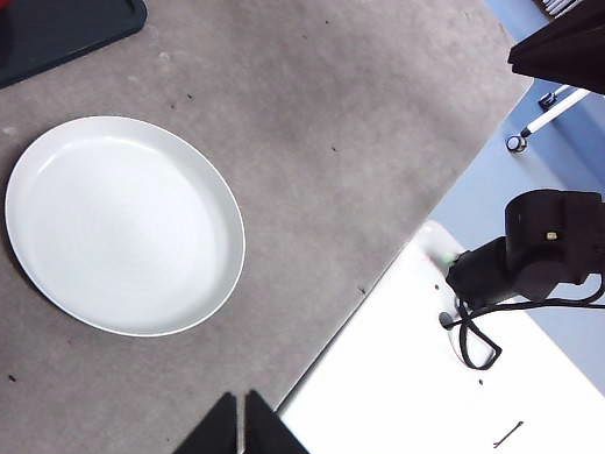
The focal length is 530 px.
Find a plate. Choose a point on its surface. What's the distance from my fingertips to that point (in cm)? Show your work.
Where the fingertips would meet: pixel (245, 406), depth ~ 12.3 cm
Plate: pixel (125, 225), depth ~ 42.0 cm
Forward = object depth - fingertip depth = 42.0 - 12.3 = 29.7 cm
Right of the fingertips ~ -9.4 cm
Down from the fingertips ~ -7.3 cm
Straight-line distance = sqrt(forward**2 + right**2 + down**2) = sqrt(29.7**2 + (-9.4)**2 + (-7.3)**2) = 32.0 cm
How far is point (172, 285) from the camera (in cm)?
42.1
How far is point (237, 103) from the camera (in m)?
0.533
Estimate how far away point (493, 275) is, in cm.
51.1
